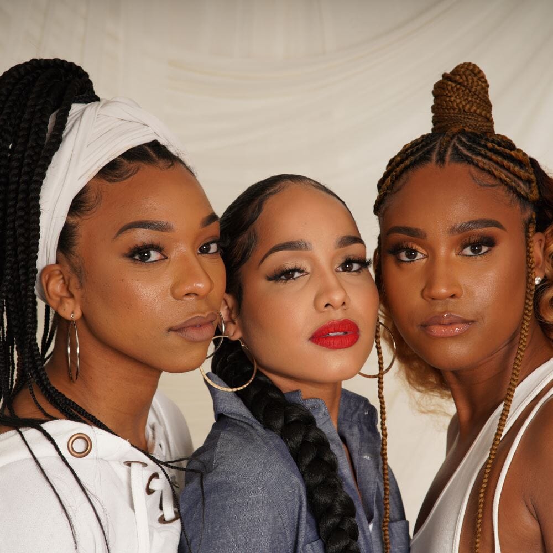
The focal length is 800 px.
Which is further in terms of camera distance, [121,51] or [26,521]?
[121,51]

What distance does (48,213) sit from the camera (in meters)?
2.55

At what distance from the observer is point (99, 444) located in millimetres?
2465

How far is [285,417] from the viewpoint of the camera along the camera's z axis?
2.83 m

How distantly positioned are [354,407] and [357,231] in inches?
30.6

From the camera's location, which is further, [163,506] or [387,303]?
[387,303]

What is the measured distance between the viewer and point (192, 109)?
17.7 ft

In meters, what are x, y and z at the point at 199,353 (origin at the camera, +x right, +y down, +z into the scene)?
(-0.26, 0.26, 2.68)

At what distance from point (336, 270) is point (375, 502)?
921 millimetres

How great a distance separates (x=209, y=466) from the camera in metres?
2.60

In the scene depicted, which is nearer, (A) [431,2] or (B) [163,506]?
(B) [163,506]

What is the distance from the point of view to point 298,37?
565cm

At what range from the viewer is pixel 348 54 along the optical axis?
5.65m

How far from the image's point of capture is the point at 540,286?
3.02 meters

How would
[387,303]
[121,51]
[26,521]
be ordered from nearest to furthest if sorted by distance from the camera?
[26,521] → [387,303] → [121,51]

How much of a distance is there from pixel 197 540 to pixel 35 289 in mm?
971

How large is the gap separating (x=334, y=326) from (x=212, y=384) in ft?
1.60

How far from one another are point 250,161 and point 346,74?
0.96 metres

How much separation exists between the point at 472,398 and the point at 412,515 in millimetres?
2697

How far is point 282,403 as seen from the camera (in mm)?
2887

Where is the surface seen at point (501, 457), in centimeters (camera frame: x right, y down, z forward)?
(76, 61, 269)

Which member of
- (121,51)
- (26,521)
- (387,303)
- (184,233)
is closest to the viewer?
(26,521)

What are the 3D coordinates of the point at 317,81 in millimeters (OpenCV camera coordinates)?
(288, -1383, 5629)
